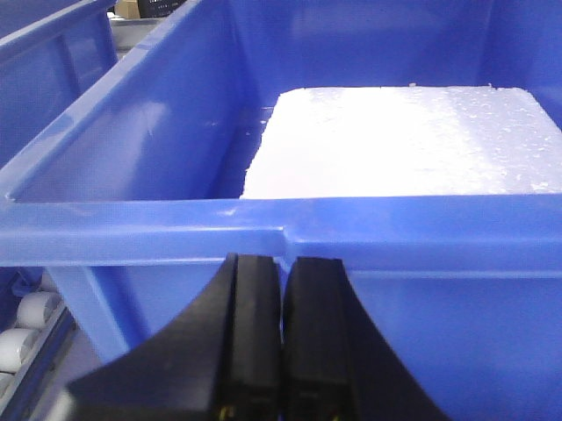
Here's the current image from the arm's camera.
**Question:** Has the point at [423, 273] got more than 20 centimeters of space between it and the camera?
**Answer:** no

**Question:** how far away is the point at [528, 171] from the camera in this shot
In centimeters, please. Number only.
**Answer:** 32

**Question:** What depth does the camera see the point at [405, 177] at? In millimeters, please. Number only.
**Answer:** 314

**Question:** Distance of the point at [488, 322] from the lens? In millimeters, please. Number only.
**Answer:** 167

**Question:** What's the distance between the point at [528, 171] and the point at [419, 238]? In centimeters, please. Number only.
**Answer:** 23

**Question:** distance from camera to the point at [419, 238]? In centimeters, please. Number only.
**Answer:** 13

